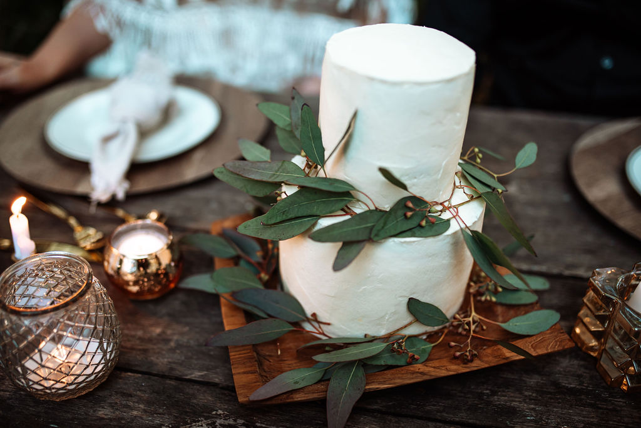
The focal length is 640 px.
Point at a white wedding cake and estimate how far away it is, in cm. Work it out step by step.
Pixel: (400, 144)
Edges: (370, 333), (408, 26)
Apparent size = sqrt((408 - 370)^2 + (333 - 26)^2) = 309 px
True size: about 23.3 cm
Distance = focal length * true size / apparent size = 640 * 23.3 / 309 = 48.3 cm
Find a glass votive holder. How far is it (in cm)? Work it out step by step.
Pixel: (142, 259)
Edges: (123, 224), (163, 294)
Apparent size = sqrt((163 - 123)^2 + (294 - 224)^2) = 81 px
True size: about 7.4 cm
Distance = focal length * true size / apparent size = 640 * 7.4 / 81 = 58.5 cm
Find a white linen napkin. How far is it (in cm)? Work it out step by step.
Pixel: (129, 125)
Edges: (94, 203), (157, 58)
Apparent size = sqrt((157 - 94)^2 + (203 - 58)^2) = 158 px
True size: about 18.5 cm
Distance = focal length * true size / apparent size = 640 * 18.5 / 158 = 74.9 cm
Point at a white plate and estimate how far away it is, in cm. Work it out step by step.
Pixel: (153, 144)
Edges: (44, 131), (220, 121)
Apparent size = sqrt((220 - 44)^2 + (131 - 121)^2) = 176 px
True size: about 22.1 cm
Distance = focal length * true size / apparent size = 640 * 22.1 / 176 = 80.4 cm
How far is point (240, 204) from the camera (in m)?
0.734
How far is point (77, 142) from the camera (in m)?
0.764
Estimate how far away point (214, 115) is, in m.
0.835
